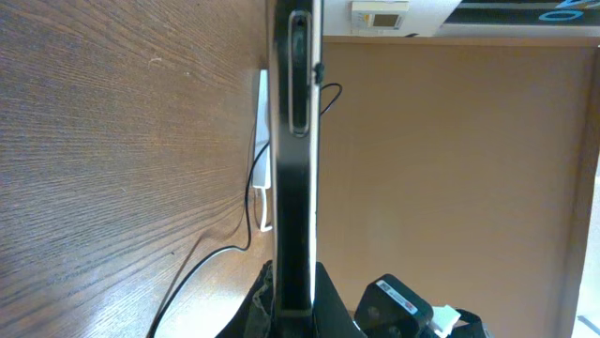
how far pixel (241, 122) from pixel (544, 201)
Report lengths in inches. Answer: Roughly 33.5 inches in a straight line.
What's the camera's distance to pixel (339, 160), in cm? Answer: Close to 89.1 centimetres.
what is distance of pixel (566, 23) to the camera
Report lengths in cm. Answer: The depth is 80.0 centimetres.
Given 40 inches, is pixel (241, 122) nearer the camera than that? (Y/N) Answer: Y
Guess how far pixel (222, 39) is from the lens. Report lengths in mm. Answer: I'd estimate 366 millimetres.
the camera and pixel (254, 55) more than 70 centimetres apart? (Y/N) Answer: N
